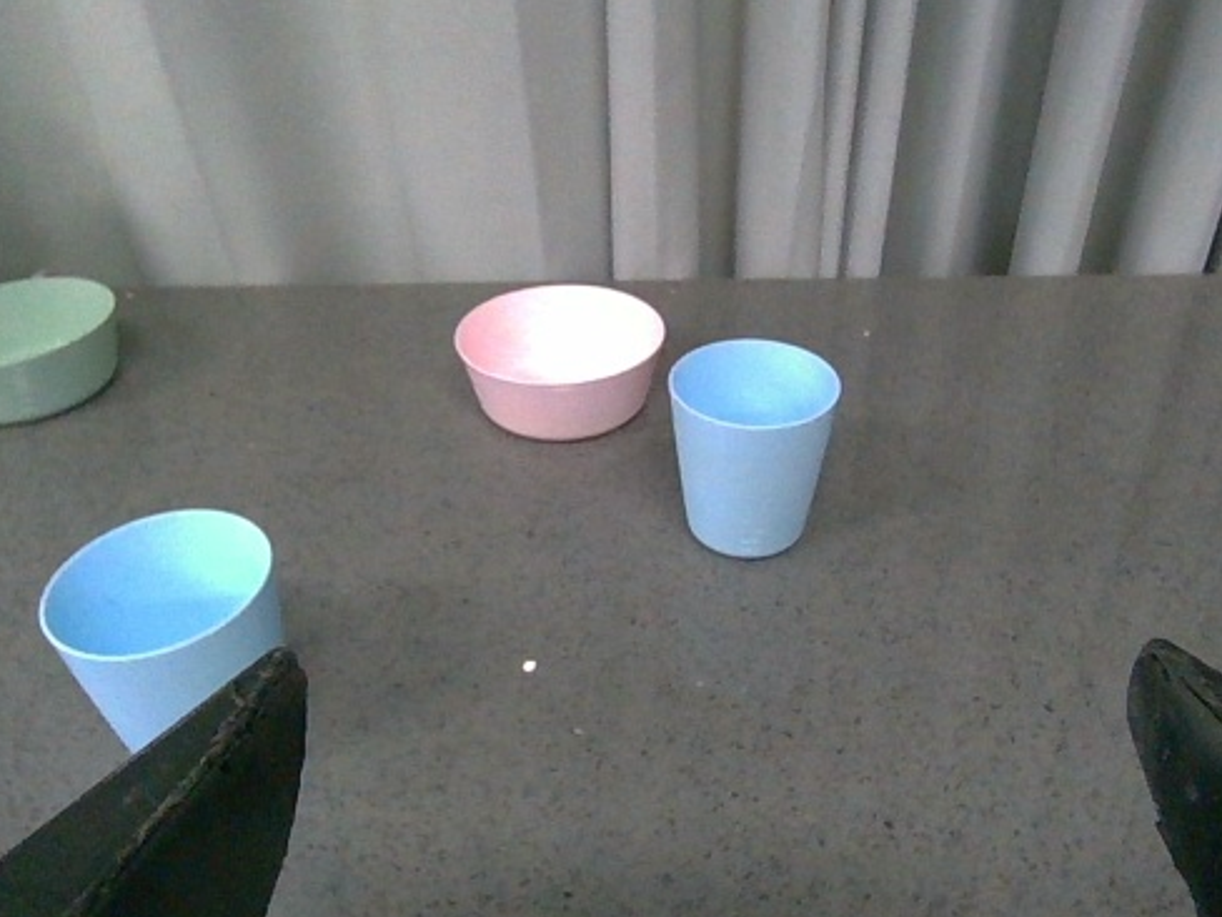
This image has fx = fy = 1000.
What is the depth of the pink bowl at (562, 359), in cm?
59.5
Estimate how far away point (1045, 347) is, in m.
0.656
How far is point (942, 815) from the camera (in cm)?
35.4
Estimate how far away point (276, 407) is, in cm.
59.9
